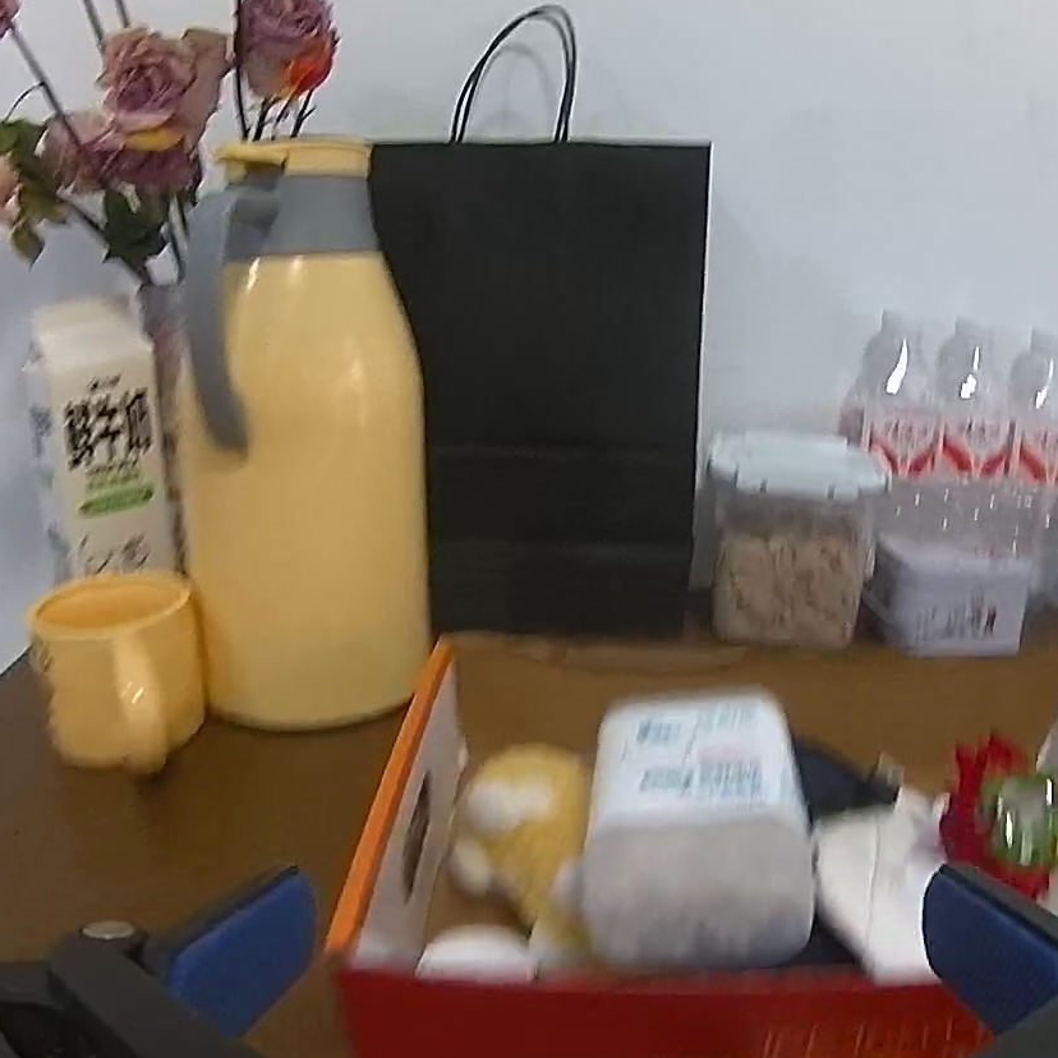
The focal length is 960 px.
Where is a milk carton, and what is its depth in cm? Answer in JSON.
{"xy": [105, 454], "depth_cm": 52.0}
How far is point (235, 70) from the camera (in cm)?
44.2
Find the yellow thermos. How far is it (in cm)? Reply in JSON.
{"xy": [302, 449], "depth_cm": 45.3}
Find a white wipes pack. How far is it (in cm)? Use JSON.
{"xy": [703, 818], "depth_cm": 26.6}
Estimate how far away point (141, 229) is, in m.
0.519
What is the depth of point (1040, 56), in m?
0.609
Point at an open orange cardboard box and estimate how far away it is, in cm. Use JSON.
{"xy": [666, 1027], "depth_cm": 24.5}
